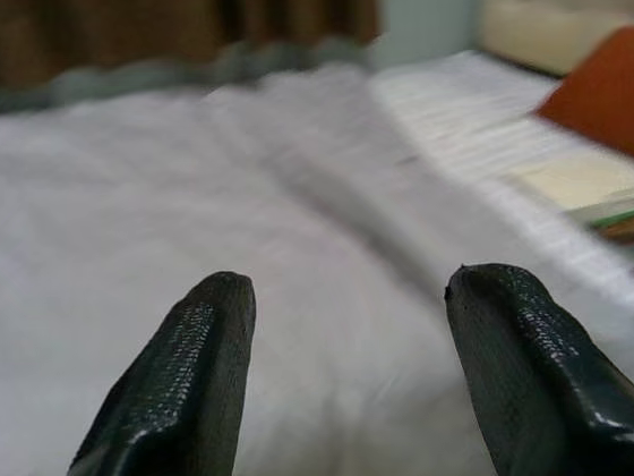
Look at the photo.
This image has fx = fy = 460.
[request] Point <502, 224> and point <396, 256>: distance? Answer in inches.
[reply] 7.9
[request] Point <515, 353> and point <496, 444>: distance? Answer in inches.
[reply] 0.7
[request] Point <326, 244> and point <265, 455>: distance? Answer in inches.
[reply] 11.2
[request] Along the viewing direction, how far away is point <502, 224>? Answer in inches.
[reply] 26.3
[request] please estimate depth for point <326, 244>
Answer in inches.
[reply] 24.4
